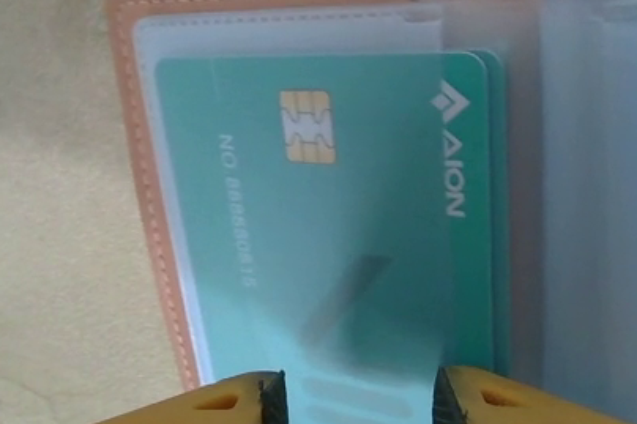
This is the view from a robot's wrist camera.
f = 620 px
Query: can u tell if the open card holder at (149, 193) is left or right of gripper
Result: left
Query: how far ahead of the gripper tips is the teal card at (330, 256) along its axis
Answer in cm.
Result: 1.3cm
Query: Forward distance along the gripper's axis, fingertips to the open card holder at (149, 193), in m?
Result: 0.041m
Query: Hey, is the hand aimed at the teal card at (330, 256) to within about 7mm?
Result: no
